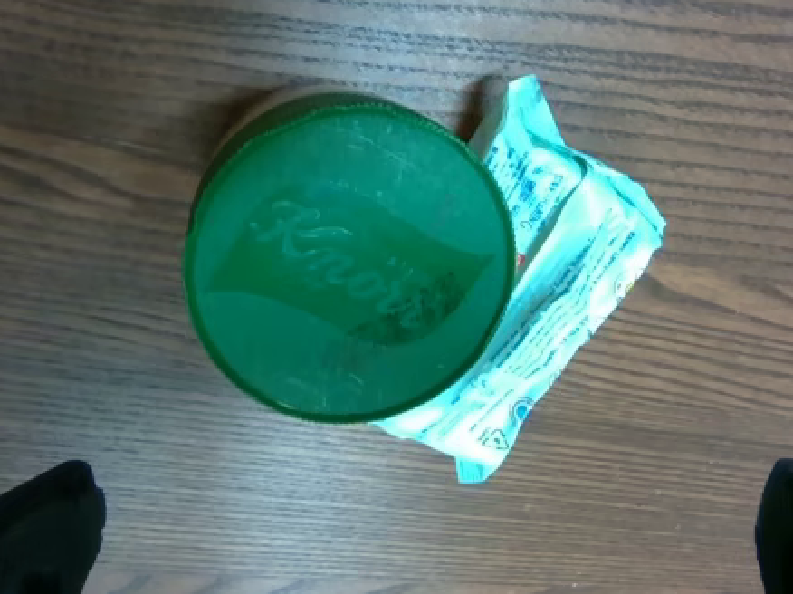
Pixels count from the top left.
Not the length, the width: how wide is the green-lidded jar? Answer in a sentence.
From the image, the width of the green-lidded jar is estimated at 64 millimetres.

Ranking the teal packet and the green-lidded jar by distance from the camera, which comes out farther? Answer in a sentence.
Between the green-lidded jar and the teal packet, the one that lies farther from the camera is the teal packet.

